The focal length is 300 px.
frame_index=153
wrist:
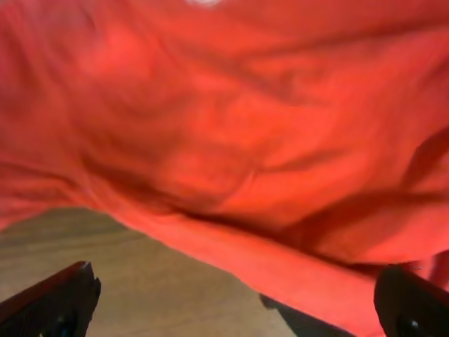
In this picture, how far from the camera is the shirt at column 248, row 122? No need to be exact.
27 cm

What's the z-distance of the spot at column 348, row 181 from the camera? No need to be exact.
26 cm

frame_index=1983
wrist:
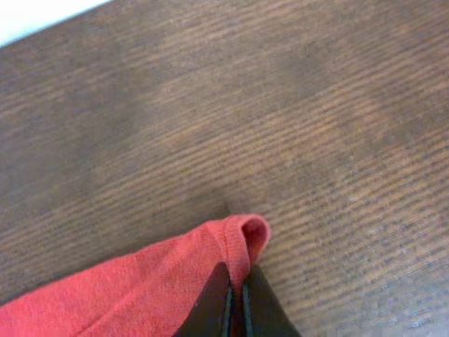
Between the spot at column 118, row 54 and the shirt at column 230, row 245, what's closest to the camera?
the shirt at column 230, row 245

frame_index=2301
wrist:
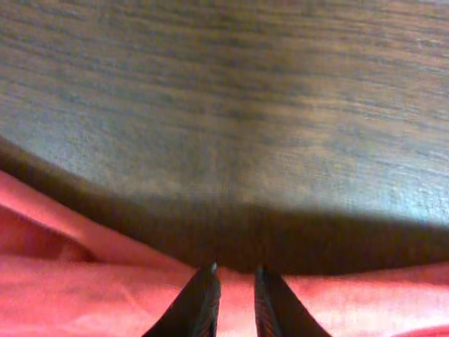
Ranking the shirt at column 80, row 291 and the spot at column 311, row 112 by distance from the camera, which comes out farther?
the shirt at column 80, row 291

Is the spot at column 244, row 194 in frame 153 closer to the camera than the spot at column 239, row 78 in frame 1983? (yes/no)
no

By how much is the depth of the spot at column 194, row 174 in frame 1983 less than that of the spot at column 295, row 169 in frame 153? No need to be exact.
15 cm

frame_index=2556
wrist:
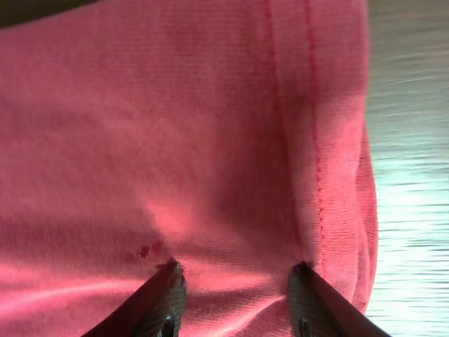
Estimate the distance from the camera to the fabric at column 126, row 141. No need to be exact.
8 cm

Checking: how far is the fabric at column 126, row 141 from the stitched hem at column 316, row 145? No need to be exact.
5 cm

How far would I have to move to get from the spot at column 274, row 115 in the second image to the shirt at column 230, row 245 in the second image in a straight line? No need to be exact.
5 cm

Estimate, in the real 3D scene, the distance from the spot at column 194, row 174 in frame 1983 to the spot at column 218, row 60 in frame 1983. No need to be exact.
5 cm

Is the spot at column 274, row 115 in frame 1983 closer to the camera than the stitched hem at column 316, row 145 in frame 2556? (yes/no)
no

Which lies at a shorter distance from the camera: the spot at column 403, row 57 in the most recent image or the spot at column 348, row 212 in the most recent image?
the spot at column 403, row 57 in the most recent image

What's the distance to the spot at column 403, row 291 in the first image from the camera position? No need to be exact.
8 cm

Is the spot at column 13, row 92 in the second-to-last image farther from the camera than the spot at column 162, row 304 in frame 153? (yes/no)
no

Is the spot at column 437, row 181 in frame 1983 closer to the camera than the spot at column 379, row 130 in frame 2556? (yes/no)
no

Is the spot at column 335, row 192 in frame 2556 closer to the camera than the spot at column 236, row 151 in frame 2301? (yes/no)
yes

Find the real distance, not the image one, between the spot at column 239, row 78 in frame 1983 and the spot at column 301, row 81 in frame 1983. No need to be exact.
2 cm

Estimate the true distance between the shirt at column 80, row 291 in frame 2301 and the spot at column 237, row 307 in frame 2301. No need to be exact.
7 cm

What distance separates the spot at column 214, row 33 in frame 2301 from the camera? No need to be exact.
10 cm

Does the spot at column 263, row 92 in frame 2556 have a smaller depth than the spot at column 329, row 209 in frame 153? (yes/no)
yes

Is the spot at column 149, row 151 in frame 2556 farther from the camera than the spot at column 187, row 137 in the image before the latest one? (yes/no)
no

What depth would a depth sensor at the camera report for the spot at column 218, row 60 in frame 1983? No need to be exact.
12 cm

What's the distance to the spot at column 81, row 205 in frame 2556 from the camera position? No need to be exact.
9 cm

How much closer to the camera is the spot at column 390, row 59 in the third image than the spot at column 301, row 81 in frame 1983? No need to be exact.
2 cm

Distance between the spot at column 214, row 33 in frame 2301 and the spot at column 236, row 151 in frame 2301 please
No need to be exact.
4 cm

